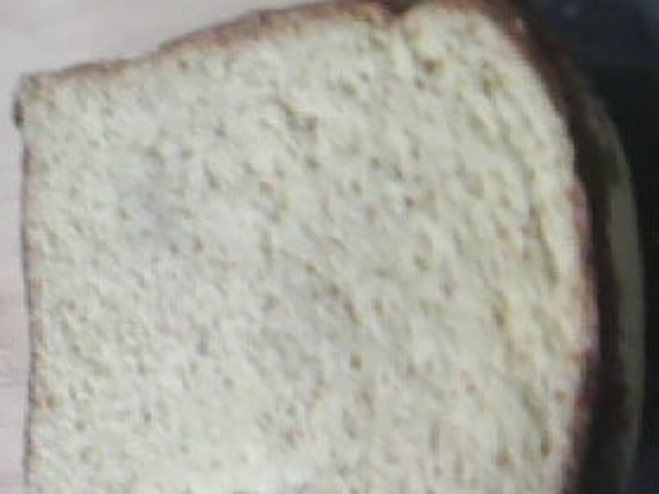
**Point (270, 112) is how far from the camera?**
Depth: 215 mm.

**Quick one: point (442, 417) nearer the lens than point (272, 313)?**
yes

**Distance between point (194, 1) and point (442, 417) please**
~122 mm

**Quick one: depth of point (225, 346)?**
I'd say 219 mm.

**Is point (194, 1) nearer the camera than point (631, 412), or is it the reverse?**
I'd say point (631, 412).

